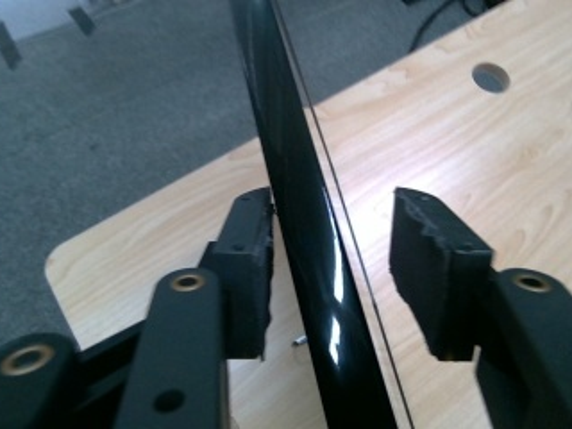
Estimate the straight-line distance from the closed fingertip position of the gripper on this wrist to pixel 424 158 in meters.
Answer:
0.359

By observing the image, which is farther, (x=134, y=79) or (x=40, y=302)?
(x=134, y=79)

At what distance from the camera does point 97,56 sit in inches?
51.84

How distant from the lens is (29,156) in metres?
1.152

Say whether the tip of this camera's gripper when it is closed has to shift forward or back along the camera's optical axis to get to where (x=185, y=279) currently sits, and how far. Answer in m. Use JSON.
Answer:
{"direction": "back", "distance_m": 0.037}

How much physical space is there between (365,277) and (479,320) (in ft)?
1.004

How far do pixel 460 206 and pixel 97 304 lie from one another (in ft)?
1.231

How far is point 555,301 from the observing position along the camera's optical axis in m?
0.064

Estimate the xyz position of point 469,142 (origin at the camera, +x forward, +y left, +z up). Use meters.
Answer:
(0.446, -0.214, 0.084)

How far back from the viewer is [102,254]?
0.375 m

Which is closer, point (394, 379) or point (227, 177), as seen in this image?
point (394, 379)

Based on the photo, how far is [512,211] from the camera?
1.354ft

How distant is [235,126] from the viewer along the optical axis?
1239 millimetres

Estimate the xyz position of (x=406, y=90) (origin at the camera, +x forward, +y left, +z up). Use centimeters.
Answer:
(47.2, -14.8, 15.3)

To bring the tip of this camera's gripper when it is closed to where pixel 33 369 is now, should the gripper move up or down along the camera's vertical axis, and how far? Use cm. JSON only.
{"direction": "down", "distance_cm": 2.0}

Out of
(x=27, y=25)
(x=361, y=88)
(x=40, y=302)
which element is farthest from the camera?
(x=27, y=25)

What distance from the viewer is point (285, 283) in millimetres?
371

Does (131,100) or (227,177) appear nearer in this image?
(227,177)

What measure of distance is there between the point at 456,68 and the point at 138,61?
44.99 inches

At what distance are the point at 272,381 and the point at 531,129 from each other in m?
0.413

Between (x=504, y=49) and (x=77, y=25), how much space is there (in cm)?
140.6

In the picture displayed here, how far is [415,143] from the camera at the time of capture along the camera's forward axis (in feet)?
1.449

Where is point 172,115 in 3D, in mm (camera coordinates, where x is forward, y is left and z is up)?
(1239, 360, 315)

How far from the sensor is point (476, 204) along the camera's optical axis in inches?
16.29

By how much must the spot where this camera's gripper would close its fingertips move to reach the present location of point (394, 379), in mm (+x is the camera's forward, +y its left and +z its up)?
(230, -84, -145)

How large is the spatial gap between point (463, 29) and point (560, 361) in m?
0.580

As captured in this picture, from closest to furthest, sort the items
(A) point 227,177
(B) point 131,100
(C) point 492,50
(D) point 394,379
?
(D) point 394,379 < (A) point 227,177 < (C) point 492,50 < (B) point 131,100
